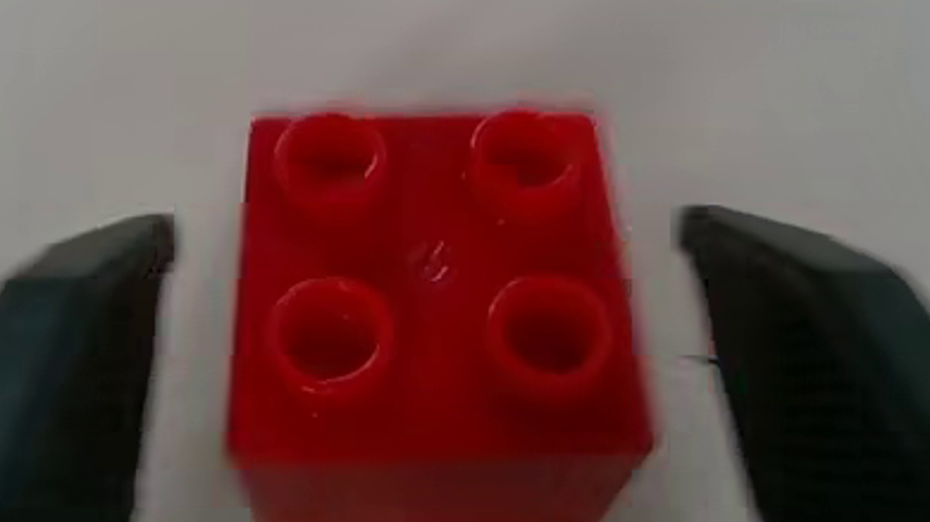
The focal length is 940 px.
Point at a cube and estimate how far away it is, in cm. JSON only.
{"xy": [439, 327], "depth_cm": 8.1}
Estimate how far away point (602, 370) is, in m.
0.075
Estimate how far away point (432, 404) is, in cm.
7.7
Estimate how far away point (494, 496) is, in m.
0.082
